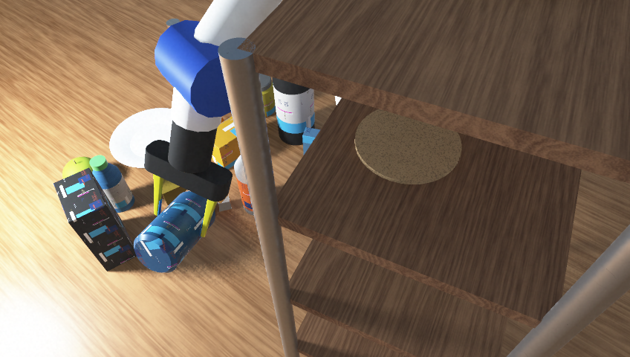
From the coaster @ (406, 148) to the box @ (95, 219) it is 59.3 centimeters.
From the lens, the bottle @ (112, 184) is about 90.3 centimeters away.
The coaster @ (406, 148) sits 40.8 centimeters from the camera.
Along the camera's viewing axis, the box @ (95, 219) is 77.7 centimeters out.
In camera coordinates, the jar @ (172, 233) has a depth of 65.3 centimeters.
The spot at pixel (67, 5) has a depth from the camera of 149.6 centimeters.
Along the camera's viewing axis, the spot at pixel (140, 126) is 112.2 centimeters out.
In this image, the depth of the spot at pixel (420, 138) is roughly 41.5 centimeters.
